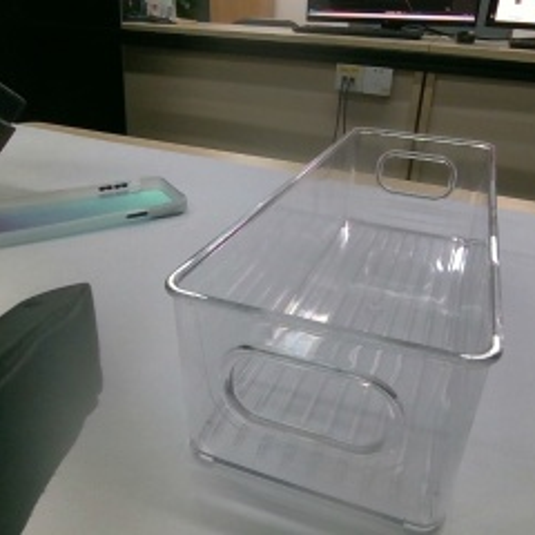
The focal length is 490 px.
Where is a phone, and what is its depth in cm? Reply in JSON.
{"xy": [63, 212], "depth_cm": 37.8}
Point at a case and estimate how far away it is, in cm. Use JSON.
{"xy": [335, 297], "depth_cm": 28.4}
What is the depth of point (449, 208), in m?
0.354
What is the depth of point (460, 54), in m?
1.026
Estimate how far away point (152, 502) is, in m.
0.166
